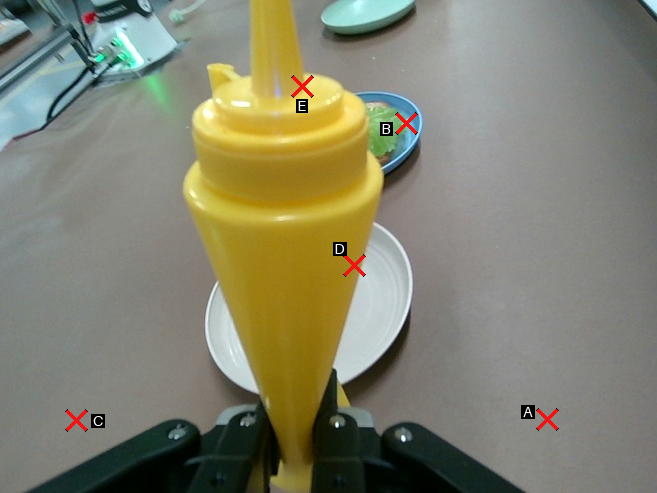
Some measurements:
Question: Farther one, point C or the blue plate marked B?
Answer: blue plate marked B

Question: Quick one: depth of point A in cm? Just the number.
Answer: 27.0

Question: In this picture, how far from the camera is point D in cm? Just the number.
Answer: 10.1

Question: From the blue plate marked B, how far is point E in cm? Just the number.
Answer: 44.1

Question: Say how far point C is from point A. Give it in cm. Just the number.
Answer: 40.4

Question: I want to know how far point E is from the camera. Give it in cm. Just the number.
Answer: 8.6

